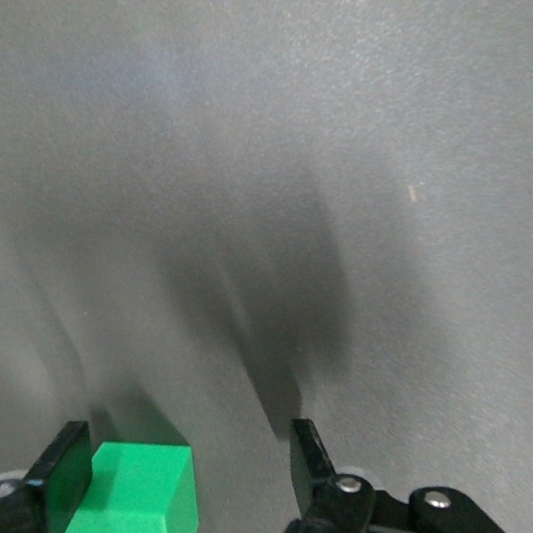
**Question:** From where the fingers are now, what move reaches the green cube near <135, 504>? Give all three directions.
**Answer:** left by 1.5cm; down by 0.1cm; back by 2.8cm

